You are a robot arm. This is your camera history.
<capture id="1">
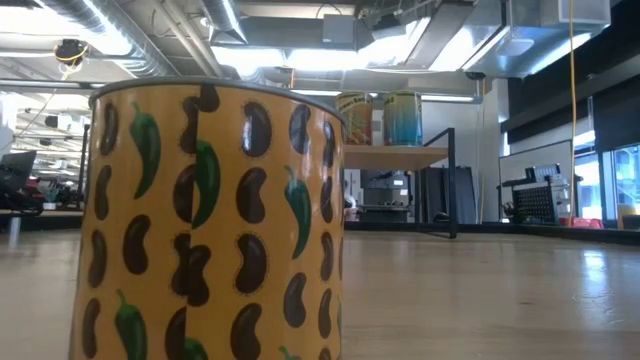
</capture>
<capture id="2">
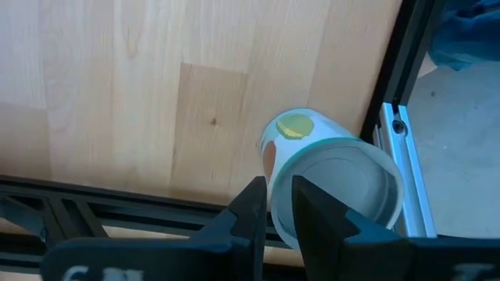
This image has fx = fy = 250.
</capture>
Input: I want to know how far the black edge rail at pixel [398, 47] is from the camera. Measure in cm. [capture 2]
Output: 18.7 centimeters
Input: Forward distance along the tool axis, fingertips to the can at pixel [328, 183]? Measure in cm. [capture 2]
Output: 1.9 centimeters
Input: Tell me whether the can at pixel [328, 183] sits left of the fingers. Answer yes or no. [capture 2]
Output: No
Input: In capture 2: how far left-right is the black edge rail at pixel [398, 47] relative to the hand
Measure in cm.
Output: 9.9 centimeters to the right
